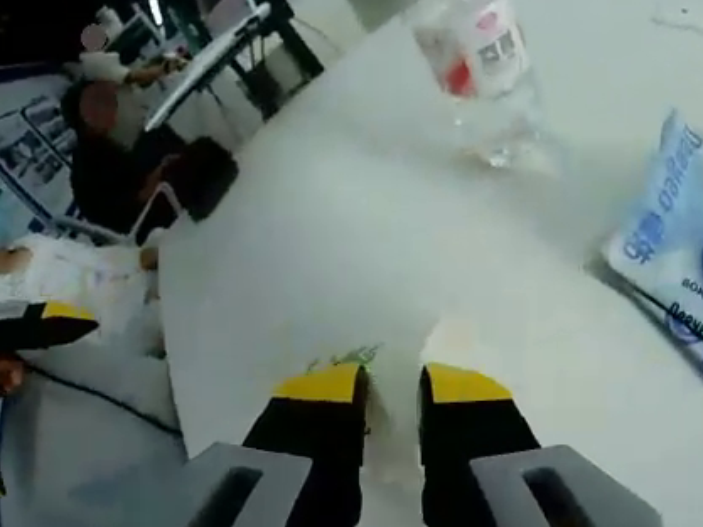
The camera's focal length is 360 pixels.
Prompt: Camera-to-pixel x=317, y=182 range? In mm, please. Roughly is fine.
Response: 340 millimeters.

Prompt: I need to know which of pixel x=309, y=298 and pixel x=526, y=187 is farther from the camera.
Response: Pixel x=309, y=298.

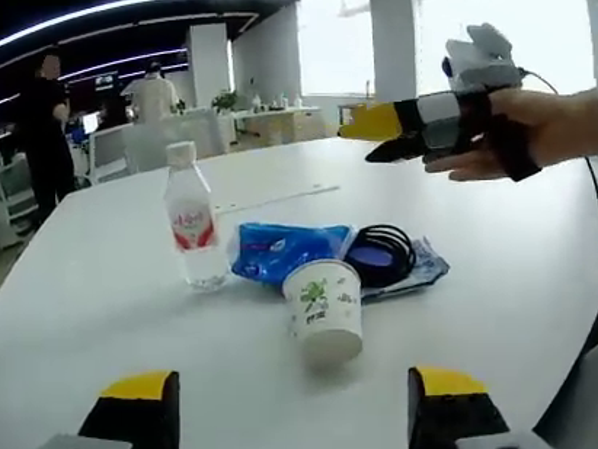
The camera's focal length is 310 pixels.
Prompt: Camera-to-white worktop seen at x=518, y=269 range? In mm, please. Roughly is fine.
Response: 345 millimeters.

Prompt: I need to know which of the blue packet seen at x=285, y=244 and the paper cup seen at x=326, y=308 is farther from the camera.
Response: The blue packet.

